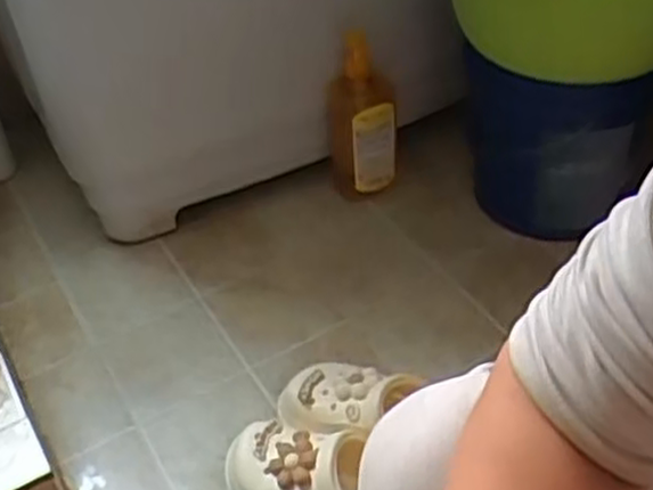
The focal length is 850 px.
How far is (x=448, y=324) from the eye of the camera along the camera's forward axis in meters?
1.08

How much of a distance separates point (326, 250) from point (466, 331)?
0.22 meters

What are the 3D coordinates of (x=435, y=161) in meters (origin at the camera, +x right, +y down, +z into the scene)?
(0.157, -0.120, 1.212)

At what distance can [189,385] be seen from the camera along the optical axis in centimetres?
105.0

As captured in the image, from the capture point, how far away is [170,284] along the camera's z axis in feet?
3.79

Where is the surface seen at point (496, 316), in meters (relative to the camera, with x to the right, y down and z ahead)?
(0.218, 0.091, 1.084)

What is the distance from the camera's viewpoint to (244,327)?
1.09m

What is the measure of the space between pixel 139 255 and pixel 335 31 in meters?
0.46

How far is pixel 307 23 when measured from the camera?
2.893 ft

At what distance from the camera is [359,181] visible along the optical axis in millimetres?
1164

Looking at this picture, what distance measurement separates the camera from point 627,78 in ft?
3.11

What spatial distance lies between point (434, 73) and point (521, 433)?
914mm

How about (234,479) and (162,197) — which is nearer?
(234,479)

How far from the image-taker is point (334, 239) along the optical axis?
1157 mm

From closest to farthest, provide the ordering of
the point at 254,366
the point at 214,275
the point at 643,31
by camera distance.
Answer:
the point at 643,31
the point at 254,366
the point at 214,275

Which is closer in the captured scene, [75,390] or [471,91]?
[75,390]

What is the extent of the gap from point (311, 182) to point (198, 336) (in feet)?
0.92

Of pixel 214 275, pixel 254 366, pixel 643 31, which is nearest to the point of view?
pixel 643 31

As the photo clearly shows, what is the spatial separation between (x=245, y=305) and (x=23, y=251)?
0.38 m

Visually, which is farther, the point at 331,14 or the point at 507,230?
the point at 507,230

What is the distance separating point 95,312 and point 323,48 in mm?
474

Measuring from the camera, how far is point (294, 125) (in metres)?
1.12

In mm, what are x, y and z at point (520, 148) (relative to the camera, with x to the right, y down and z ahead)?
(236, -117, 1031)
